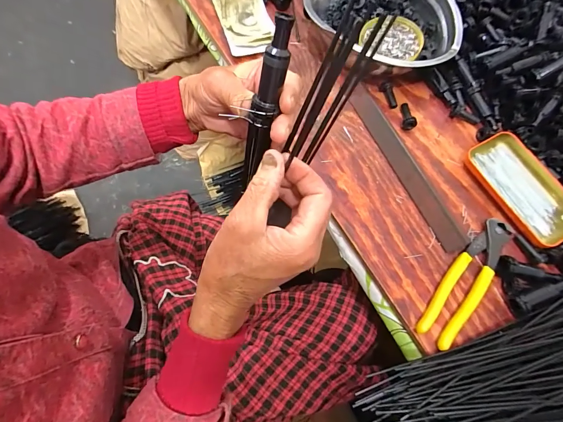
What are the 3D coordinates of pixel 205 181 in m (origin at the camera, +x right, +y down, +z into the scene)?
(-0.295, -0.116, 1.252)

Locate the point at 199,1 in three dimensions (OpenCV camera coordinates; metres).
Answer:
(-0.132, -0.337, 0.520)

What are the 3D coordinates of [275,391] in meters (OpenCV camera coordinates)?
(-0.008, 0.220, 0.393)

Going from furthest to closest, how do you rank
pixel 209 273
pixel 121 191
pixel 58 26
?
pixel 58 26 → pixel 121 191 → pixel 209 273

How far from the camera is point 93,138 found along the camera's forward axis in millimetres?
331

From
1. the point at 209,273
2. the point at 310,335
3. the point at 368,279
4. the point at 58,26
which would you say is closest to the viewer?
the point at 209,273

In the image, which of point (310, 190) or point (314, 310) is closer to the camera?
point (310, 190)

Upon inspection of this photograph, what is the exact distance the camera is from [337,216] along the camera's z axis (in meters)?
0.389

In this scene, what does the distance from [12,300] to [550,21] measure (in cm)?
68.1

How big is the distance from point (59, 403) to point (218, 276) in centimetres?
14.2

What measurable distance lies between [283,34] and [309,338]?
35.5 centimetres

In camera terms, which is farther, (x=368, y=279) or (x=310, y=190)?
(x=368, y=279)

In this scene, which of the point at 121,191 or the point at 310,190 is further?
the point at 121,191

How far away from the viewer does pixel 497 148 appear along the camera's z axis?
0.430 meters

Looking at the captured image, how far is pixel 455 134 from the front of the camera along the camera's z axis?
446 millimetres

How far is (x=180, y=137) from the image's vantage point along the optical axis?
0.340m

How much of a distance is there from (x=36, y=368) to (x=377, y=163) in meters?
0.389

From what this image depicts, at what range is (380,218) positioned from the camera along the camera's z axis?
391 mm

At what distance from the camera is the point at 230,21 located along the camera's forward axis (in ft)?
1.635

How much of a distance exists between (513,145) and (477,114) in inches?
2.48

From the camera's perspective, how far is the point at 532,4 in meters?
0.457

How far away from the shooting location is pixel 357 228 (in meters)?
0.384

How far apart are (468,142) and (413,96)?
99 millimetres
